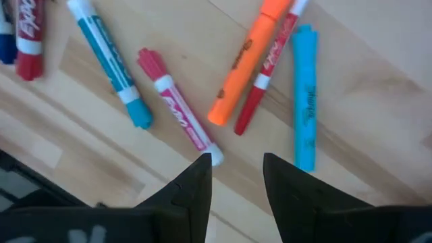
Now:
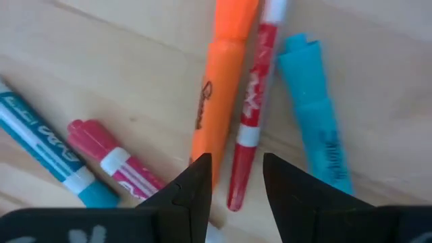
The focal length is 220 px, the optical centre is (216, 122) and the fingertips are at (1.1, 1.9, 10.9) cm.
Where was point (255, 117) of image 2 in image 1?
[270, 69]
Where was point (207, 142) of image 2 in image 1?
[237, 78]
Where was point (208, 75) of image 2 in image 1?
[251, 36]
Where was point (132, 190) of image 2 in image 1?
[173, 104]
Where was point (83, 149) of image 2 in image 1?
[145, 70]
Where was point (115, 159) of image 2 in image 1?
[166, 81]
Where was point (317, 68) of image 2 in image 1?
[313, 45]
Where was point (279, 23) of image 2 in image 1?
[298, 16]
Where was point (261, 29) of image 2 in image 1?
[288, 16]
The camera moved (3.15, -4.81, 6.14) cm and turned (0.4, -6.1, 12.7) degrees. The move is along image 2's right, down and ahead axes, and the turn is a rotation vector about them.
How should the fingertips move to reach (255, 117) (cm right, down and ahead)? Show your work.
Match in image 1: (270, 69)
Lens distortion: small
With the camera's turn undone = (270, 69) rotated by (-0.4, 6.1, -12.7) degrees = (282, 56)
Parallax in y = 56 - 117 = -61 px
Pixels from centre = 56 - 122 = -66 px
Depth = (focal length · move down - pixels from centre · move ahead) / parallax = (220 · (-4.81) - (-66) · 6.14) / (-61) = (-1058.2 - (-405.24)) / (-61) = -652.96 / (-61) = 10.7 cm
Right of the camera = (x - centre x) · depth / focal length = (255 - 216) · 10.7 / 220 = 1.9 cm
Down from the camera = (y - centre y) · depth / focal length = (117 - 122) · 10.7 / 220 = -0.2 cm
Offset = (right, down, depth) - fingertips = (1.9, -0.2, 10.7) - (1.1, 1.9, 10.9) = (0.8, -2.1, -0.2) cm
Is that point where the fingertips would close? no
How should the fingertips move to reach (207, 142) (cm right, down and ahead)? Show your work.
Match in image 1: (237, 78)
Lens distortion: small
With the camera's turn undone = (237, 78) rotated by (-0.4, 6.1, -12.7) degrees = (250, 73)
Parallax in y = 73 - 142 = -69 px
Pixels from centre = 73 - 122 = -49 px
Depth = (focal length · move down - pixels from centre · move ahead) / parallax = (220 · (-4.81) - (-49) · 6.14) / (-69) = (-1058.2 - (-300.86)) / (-69) = -757.34 / (-69) = 11.0 cm
Right of the camera = (x - centre x) · depth / focal length = (207 - 216) · 11.0 / 220 = -0.5 cm
Down from the camera = (y - centre y) · depth / focal length = (142 - 122) · 11.0 / 220 = 1.0 cm
Offset = (right, down, depth) - fingertips = (-0.5, 1.0, 11.0) - (1.1, 1.9, 10.9) = (-1.6, -0.9, 0.1) cm
Is that point where the fingertips would close? yes
